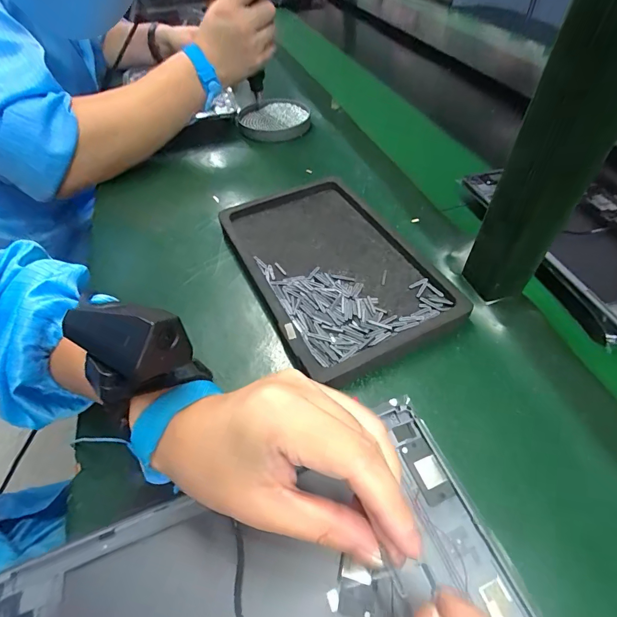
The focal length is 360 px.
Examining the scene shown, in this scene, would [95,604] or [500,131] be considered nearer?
[95,604]

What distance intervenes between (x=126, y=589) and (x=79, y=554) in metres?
0.03

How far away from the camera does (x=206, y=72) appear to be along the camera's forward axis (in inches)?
19.31

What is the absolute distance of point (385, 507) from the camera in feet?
0.44

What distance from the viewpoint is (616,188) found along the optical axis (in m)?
0.41

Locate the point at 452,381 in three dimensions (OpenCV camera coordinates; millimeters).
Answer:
(117, 59, 288)

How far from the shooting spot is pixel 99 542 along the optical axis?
211 millimetres

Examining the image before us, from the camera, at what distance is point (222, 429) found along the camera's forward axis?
161 millimetres

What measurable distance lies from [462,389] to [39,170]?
0.50m

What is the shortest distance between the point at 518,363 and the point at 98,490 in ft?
1.06

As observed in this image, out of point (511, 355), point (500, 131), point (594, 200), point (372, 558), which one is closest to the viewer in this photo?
point (372, 558)

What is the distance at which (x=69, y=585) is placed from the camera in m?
0.20

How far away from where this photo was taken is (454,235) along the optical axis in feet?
1.28

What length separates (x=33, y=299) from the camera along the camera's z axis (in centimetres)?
24.0

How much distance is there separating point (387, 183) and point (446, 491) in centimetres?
36.6

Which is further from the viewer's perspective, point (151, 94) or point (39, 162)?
point (151, 94)

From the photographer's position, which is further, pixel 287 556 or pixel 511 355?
pixel 511 355

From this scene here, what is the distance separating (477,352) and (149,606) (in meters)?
0.28

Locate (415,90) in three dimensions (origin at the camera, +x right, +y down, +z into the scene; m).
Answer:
(0.282, -0.571, 0.948)

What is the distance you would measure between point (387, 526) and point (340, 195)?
368 millimetres

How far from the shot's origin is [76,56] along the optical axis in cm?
61.1

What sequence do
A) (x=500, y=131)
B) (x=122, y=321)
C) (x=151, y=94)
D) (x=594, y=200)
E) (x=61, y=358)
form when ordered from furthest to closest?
1. (x=500, y=131)
2. (x=151, y=94)
3. (x=594, y=200)
4. (x=61, y=358)
5. (x=122, y=321)

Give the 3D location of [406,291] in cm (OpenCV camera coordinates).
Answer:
(9.2, -1.6, 33.5)
